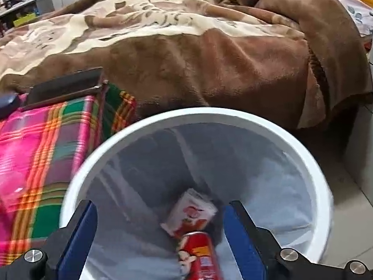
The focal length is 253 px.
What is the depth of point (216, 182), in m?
0.325
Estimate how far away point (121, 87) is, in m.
0.583
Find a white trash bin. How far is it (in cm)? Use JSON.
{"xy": [307, 167], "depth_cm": 19.9}
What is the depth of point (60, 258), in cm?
7.4
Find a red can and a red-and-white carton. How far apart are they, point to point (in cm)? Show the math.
Red can: pixel (203, 266), depth ≈ 26.6 cm
Red-and-white carton: pixel (193, 212), depth ≈ 32.0 cm
Difference across the image ≈ 5.5 cm
Depth difference = 32.0 − 26.6 = 5.4 cm
Total distance = √(difference across the image² + depth difference²) = √(5.5² + 5.4²) = 7.7 cm
